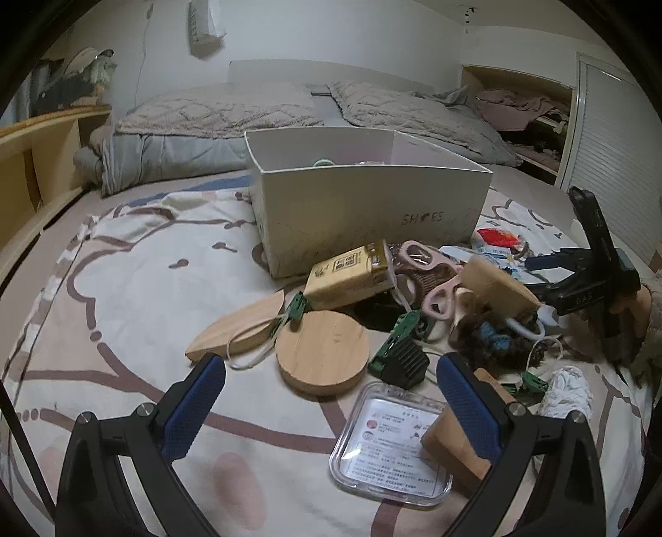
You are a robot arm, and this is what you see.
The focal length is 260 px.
* **pixel of the white box:** (365, 206)
